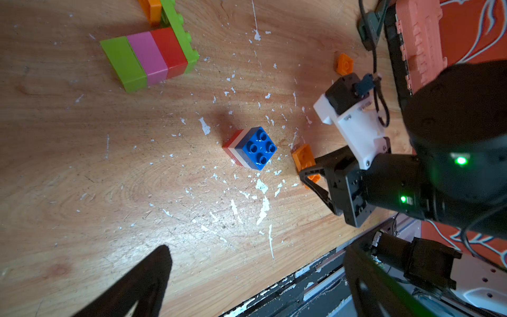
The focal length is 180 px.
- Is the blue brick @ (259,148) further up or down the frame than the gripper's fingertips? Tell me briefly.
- In the frame, the blue brick @ (259,148) appears further up.
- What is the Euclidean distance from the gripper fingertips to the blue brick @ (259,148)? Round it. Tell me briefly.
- The blue brick @ (259,148) lies roughly 11 cm from the fingertips.
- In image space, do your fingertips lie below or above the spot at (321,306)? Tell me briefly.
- In the picture, the fingertips are above the spot at (321,306).
